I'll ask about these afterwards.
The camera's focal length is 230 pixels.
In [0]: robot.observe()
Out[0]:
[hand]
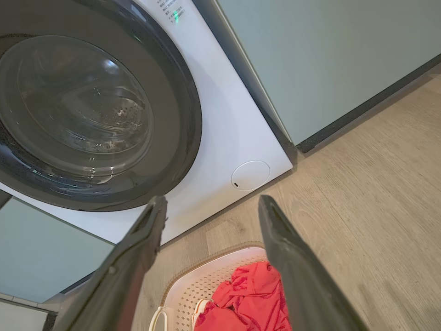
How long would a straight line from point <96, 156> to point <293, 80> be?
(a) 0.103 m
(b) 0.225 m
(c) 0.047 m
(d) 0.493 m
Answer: (d) 0.493 m
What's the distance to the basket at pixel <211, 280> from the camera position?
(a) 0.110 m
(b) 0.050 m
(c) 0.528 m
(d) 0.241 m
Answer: (c) 0.528 m
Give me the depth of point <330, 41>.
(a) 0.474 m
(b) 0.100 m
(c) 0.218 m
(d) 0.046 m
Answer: (a) 0.474 m
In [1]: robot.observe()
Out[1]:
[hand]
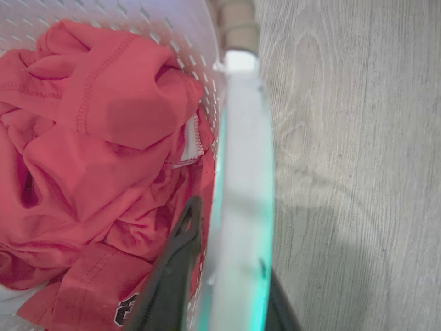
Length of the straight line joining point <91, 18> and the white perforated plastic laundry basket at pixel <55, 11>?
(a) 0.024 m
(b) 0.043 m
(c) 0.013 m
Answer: (a) 0.024 m
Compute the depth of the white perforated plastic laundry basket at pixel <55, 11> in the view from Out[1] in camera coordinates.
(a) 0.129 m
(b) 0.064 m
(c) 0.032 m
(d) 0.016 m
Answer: (a) 0.129 m
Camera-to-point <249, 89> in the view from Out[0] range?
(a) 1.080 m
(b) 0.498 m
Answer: (b) 0.498 m
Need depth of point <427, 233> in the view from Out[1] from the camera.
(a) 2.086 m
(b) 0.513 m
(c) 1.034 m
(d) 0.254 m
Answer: (d) 0.254 m
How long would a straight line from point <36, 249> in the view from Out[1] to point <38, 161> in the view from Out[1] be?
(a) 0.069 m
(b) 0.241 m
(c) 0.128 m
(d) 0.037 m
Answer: (a) 0.069 m
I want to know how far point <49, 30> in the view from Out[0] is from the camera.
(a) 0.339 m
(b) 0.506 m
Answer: (a) 0.339 m
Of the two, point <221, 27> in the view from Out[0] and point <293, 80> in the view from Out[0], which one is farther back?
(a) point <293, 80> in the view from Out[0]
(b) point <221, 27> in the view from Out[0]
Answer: (a) point <293, 80> in the view from Out[0]
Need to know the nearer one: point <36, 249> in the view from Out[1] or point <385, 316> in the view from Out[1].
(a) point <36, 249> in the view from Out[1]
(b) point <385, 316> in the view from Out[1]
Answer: (a) point <36, 249> in the view from Out[1]
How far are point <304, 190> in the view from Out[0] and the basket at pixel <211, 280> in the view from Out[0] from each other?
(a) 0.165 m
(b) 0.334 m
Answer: (b) 0.334 m
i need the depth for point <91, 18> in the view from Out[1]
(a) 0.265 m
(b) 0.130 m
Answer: (b) 0.130 m
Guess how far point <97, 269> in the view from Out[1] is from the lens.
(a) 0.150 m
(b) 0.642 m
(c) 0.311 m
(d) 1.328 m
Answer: (a) 0.150 m
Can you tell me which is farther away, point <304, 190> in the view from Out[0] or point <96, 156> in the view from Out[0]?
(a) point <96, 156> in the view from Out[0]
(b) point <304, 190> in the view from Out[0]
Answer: (b) point <304, 190> in the view from Out[0]
